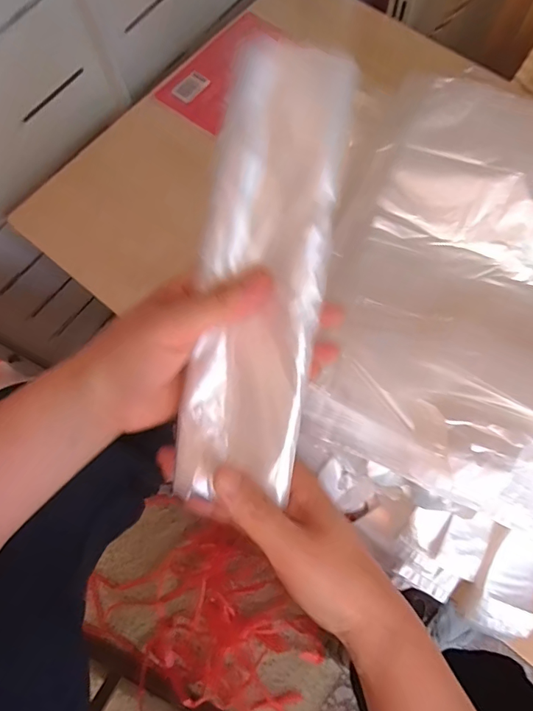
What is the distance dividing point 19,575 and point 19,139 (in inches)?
17.75

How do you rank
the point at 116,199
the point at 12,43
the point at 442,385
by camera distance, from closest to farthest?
the point at 442,385
the point at 12,43
the point at 116,199

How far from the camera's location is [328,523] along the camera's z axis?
24.6cm

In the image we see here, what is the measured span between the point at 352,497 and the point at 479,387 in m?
0.135

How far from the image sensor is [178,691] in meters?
0.672

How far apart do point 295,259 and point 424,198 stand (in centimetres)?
18.6

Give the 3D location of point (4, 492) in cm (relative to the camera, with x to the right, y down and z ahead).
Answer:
(-15.1, 7.9, 25.9)

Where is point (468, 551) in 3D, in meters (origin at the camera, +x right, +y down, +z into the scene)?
(0.156, 0.151, 0.346)

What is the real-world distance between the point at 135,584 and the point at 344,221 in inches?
25.90

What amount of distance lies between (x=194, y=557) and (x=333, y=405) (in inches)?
21.02

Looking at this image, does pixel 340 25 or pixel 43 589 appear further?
pixel 340 25

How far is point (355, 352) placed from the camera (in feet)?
1.018

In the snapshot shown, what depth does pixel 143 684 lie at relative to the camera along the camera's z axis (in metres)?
0.664

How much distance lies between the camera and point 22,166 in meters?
0.502

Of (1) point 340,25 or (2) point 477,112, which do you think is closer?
(2) point 477,112

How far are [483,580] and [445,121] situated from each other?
35.8 cm

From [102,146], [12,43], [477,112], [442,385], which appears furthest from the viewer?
[102,146]

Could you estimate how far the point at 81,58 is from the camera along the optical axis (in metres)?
0.478

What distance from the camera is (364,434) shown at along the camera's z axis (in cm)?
30.8

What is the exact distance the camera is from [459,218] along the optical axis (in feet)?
1.168

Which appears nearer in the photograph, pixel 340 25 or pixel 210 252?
pixel 210 252

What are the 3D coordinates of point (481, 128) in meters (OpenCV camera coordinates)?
(0.166, -0.175, 0.347)

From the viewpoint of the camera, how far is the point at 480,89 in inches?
13.75
